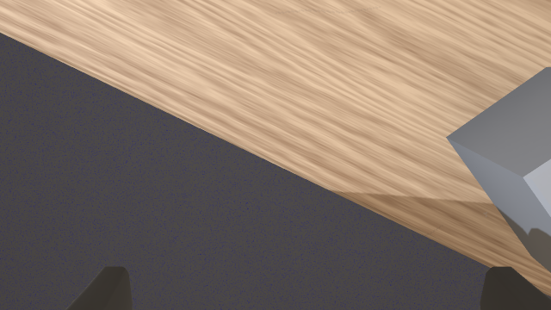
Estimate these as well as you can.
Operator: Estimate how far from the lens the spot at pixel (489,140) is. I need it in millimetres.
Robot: 134 millimetres
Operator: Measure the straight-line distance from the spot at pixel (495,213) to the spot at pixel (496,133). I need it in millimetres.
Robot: 45 millimetres
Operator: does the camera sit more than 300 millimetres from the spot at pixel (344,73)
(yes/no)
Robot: no
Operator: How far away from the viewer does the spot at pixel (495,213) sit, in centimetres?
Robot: 16.7 centimetres
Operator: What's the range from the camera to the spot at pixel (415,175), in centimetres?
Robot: 16.6 centimetres
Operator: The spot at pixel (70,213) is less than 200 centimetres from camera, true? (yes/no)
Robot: yes
